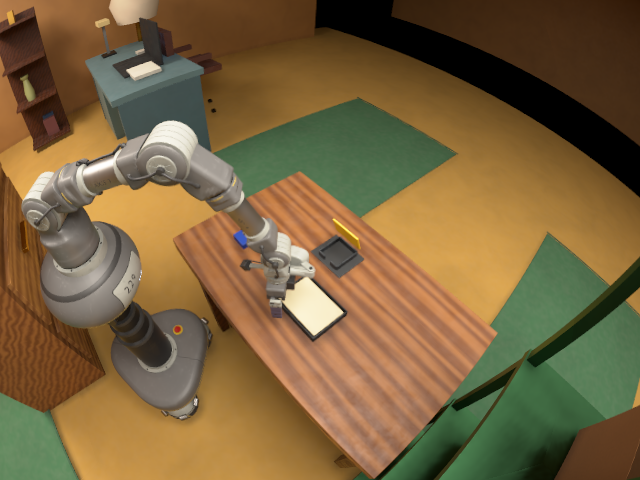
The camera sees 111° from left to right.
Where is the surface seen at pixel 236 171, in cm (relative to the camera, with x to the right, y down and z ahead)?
(-64.5, -52.9, 245.7)

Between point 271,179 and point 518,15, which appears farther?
point 518,15

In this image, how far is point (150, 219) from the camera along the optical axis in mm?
2111

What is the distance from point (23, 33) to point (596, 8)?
8761 mm

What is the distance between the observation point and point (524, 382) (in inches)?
22.97

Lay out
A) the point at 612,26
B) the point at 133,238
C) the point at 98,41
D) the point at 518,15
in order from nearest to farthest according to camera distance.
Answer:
1. the point at 133,238
2. the point at 98,41
3. the point at 612,26
4. the point at 518,15

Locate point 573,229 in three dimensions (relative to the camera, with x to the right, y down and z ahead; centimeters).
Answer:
(227.8, -9.4, 235.5)

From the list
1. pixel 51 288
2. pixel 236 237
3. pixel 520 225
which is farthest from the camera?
pixel 520 225

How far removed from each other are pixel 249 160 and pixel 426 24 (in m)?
7.07

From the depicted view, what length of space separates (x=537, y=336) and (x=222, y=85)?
3.99 meters

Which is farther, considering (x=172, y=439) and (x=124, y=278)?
(x=172, y=439)

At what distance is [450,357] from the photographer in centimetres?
88.3

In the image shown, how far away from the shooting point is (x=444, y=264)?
6.630ft

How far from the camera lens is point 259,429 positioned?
1330 mm

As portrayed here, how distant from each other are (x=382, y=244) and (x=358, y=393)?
1.748 feet

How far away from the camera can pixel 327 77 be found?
12.546 feet

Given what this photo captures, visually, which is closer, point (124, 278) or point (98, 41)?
point (124, 278)

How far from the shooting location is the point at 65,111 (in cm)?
311.9

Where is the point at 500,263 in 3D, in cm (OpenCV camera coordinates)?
(125.4, 16.3, 205.4)

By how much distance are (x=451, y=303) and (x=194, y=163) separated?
2.856 ft

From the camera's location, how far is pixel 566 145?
3421mm

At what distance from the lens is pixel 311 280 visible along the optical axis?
40.27 inches

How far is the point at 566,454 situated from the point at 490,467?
0.21 meters
